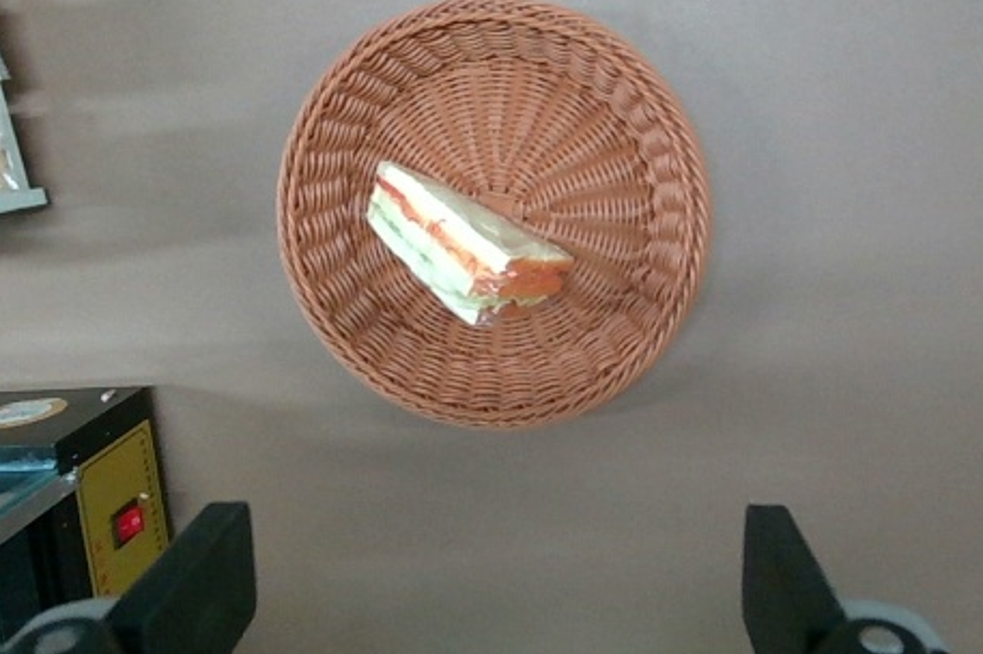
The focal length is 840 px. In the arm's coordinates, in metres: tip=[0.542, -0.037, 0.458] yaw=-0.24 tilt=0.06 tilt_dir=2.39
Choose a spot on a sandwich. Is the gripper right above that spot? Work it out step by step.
Sandwich: at (461, 248)
Going straight down, the gripper lands at: (579, 238)
Error right in the image ≈ -0.070 m
Error up in the image ≈ 0.007 m
Image right, in the arm's axes = (cos(yaw), sin(yaw)) = (cos(-0.24), sin(-0.24)) = (0.971, -0.238)
Image up, in the arm's axes = (-sin(yaw), cos(yaw)) = (0.238, 0.971)
Move = error right × image right + error up × image up = -0.070 × (0.971, -0.238) + 0.007 × (0.238, 0.971) = (-0.066, 0.023) m
New position = tip + move = (0.542, -0.037) + (-0.066, 0.023) = (0.476, -0.014) m
Length of the move = √((-0.066)² + 0.023²) = 0.070 m
Lined up (within 0.02 m)? 0.070 ≥ 0.02, so no
